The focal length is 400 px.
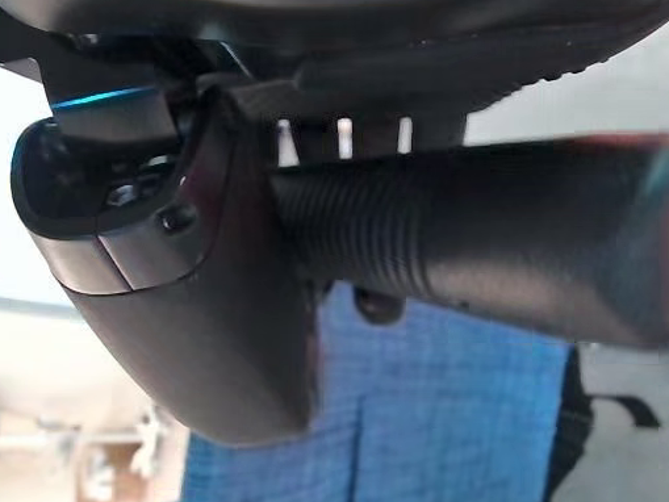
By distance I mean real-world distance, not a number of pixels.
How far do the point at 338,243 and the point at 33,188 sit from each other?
5.5 cm

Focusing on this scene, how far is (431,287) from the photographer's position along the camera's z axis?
0.074 metres

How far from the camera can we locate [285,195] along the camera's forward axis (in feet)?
0.294

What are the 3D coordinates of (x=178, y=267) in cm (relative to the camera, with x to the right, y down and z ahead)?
(-2.6, 0.3, 6.5)

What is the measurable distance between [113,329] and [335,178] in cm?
5.3

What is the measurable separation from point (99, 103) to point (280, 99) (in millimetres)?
30

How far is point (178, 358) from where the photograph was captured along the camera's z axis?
0.257ft

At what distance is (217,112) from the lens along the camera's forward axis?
68 millimetres

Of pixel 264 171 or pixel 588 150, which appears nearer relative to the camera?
pixel 588 150

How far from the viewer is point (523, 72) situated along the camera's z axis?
0.062 m

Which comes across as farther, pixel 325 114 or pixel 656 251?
pixel 325 114

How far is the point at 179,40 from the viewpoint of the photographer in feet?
0.196

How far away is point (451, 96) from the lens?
2.72 inches

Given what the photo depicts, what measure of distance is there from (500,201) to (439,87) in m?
0.021

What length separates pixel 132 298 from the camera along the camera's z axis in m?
0.068

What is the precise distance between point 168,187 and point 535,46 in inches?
2.26

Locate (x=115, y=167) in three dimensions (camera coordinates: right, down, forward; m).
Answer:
(-0.037, -0.014, 0.067)

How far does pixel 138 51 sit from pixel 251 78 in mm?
17

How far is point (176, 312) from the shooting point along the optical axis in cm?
7.1

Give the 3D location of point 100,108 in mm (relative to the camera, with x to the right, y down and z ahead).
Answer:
(-37, -23, 62)
